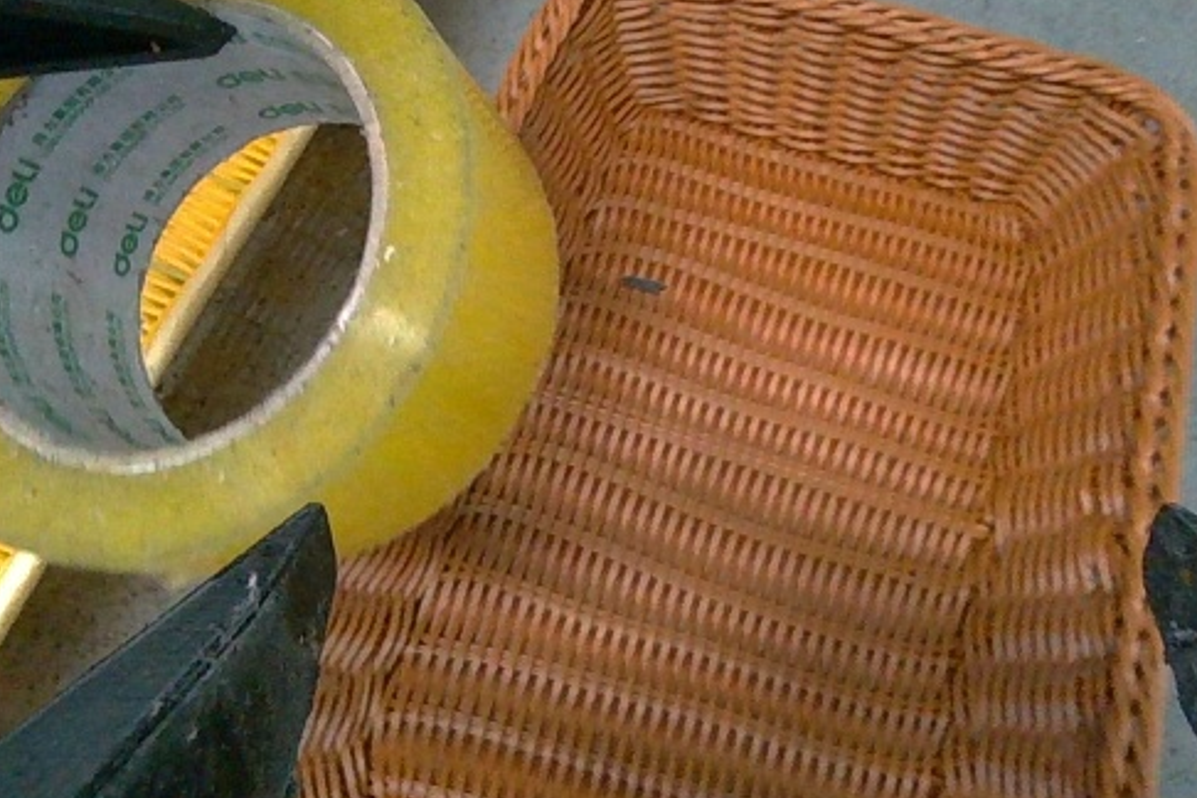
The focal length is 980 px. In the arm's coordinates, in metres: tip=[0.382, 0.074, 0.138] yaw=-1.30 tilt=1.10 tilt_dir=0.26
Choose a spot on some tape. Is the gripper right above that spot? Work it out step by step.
Tape: pixel (447, 321)
Where the gripper would land: (631, 795)
Offset right in the image ~ -0.037 m
Offset up in the image ~ 0.042 m
Image right, in the arm's axes = (cos(yaw), sin(yaw)) = (cos(-1.30), sin(-1.30)) = (0.267, -0.964)
Image up, in the arm's axes = (-sin(yaw), cos(yaw)) = (0.964, 0.267)
Move = offset right * image right + offset up * image up = -0.037 * (0.267, -0.964) + 0.042 * (0.964, 0.267) = (0.031, 0.047) m
Target = tip + move = (0.382, 0.074) + (0.031, 0.047) = (0.413, 0.121) m
Distance to move = sqrt(0.031**2 + 0.047**2) = 0.056 m
Lined up (within 0.02 m)? 0.056 >= 0.02, so no
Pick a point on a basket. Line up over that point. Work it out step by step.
Basket: pixel (841, 447)
Where the gripper would land: (631, 795)
Offset right in the image ~ 0.070 m
Offset up in the image ~ 0.111 m
Image right, in the arm's axes = (cos(yaw), sin(yaw)) = (cos(-1.30), sin(-1.30)) = (0.267, -0.964)
Image up, in the arm's axes = (-sin(yaw), cos(yaw)) = (0.964, 0.267)
Move = offset right * image right + offset up * image up = 0.070 * (0.267, -0.964) + 0.111 * (0.964, 0.267) = (0.126, -0.038) m
Target = tip + move = (0.382, 0.074) + (0.126, -0.038) = (0.508, 0.036) m
Distance to move = sqrt(0.126**2 + (-0.038)**2) = 0.132 m
Already lined up (within 0.02 m)? 0.132 >= 0.02, so no
